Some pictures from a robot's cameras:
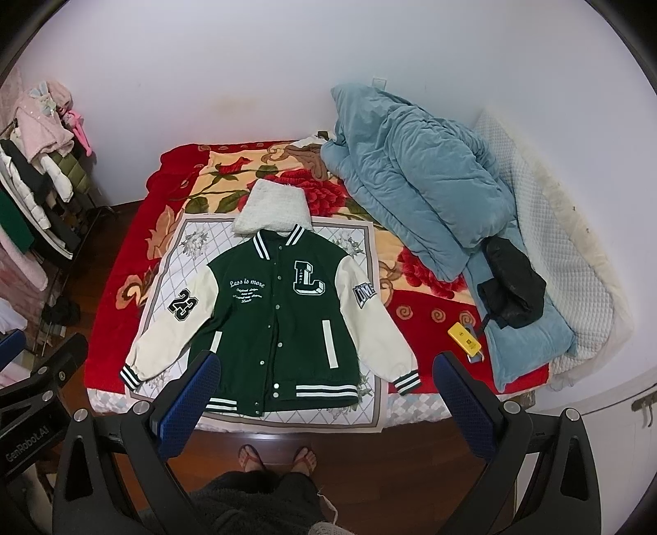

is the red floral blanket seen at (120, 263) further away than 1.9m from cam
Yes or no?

no

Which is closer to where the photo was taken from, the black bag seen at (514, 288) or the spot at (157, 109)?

the black bag seen at (514, 288)

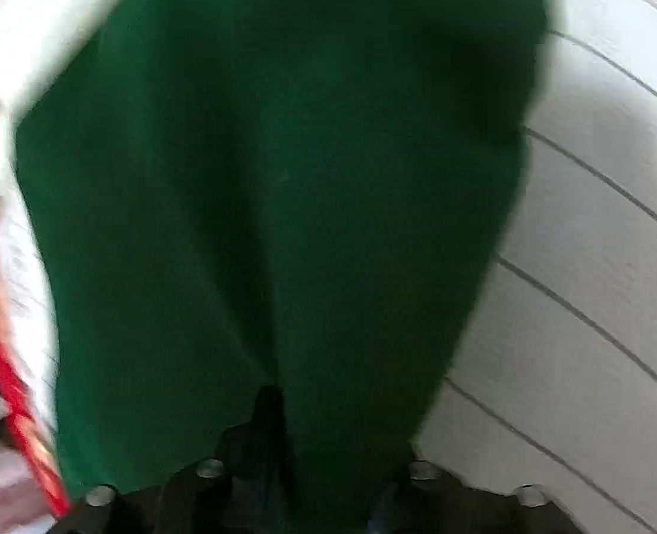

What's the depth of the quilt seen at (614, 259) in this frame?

0.092m

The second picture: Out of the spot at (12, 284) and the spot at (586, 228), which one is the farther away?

the spot at (12, 284)

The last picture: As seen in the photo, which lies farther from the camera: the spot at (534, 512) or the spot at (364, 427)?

the spot at (364, 427)

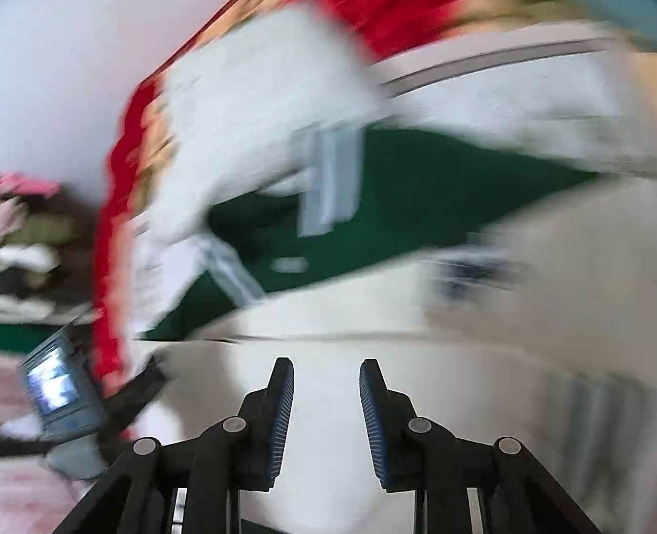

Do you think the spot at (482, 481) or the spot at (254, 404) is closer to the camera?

the spot at (482, 481)

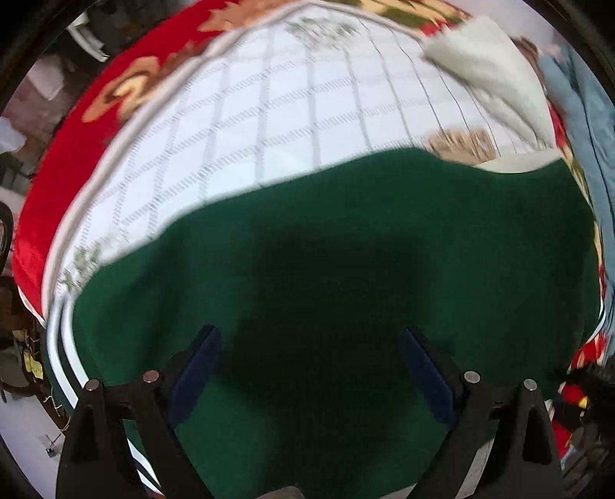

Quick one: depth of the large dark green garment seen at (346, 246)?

0.150m

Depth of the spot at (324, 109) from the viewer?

0.218m

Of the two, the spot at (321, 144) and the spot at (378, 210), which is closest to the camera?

the spot at (378, 210)

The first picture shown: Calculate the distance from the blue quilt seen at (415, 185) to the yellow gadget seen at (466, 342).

0.619m

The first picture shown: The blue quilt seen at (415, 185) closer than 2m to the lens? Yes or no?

yes

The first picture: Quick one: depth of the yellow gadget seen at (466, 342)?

0.796m

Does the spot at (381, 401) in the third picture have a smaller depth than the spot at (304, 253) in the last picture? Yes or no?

yes

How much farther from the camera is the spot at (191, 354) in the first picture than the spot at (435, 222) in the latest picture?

0.533m

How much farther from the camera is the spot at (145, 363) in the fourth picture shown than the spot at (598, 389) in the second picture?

0.037m

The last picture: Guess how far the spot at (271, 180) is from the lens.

0.201m

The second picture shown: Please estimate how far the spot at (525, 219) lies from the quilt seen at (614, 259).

0.034m

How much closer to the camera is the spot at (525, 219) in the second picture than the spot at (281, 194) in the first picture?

0.847m

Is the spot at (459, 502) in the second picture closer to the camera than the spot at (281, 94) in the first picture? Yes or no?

yes

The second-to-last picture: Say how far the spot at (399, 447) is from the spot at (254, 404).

0.047m

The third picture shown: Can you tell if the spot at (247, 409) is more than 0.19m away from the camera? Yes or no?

no

